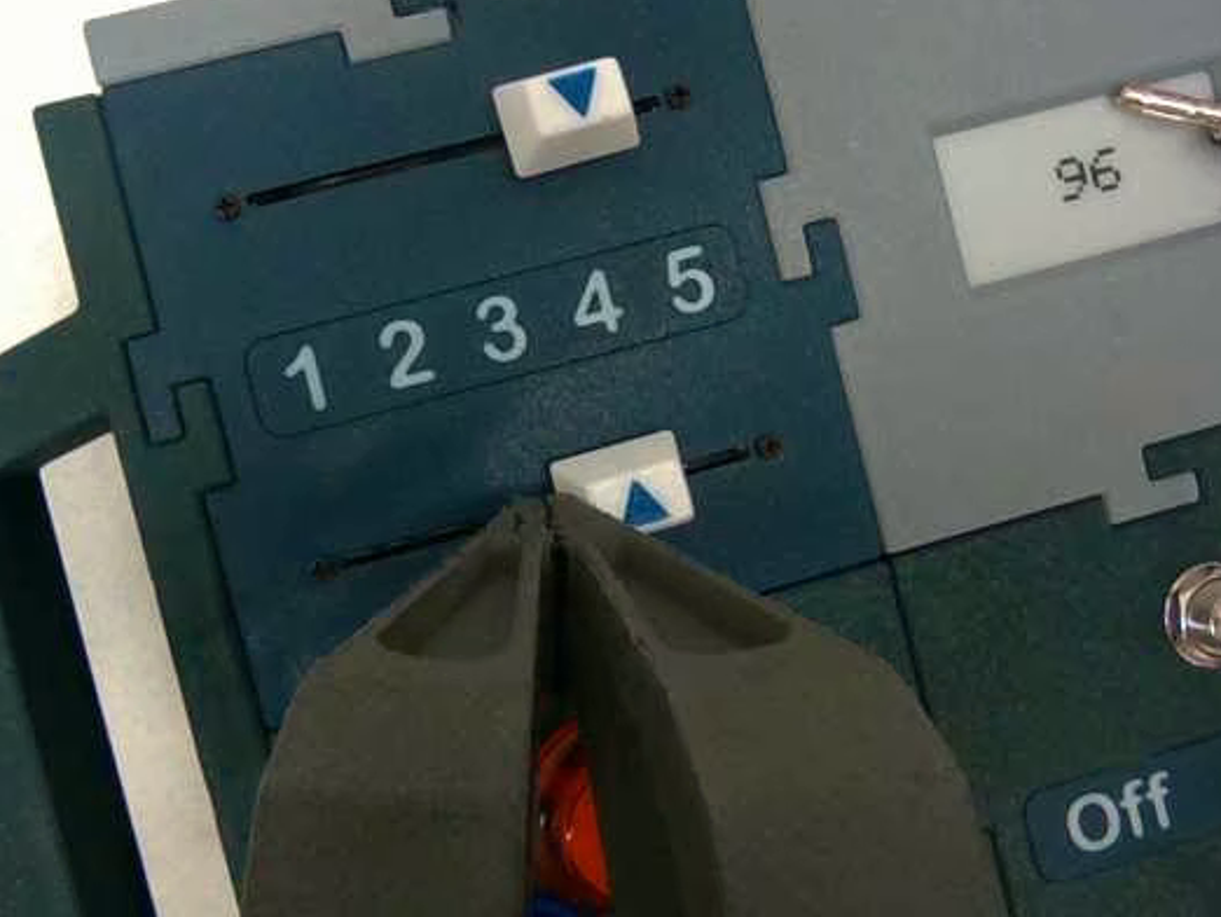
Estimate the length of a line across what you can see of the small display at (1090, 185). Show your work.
Physical size ≈ 2.5 cm
Edge pixels: (1070, 103), (1107, 250)
Size in the image = √((1107 − 1070)² + (250 − 103)²) = 152 px
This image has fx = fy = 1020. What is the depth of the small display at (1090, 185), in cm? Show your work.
Distance = focal length × physical size ÷ size in the image = 1020 × 2.5 ÷ 152 = 16.8 cm
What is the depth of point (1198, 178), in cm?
16.4
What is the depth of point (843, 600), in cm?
15.7
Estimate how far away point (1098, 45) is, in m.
0.16
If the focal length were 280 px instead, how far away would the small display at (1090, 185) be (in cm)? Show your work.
Distance = focal length × physical size ÷ size in the image = 280 × 2.5 ÷ 152 = 4.6 cm
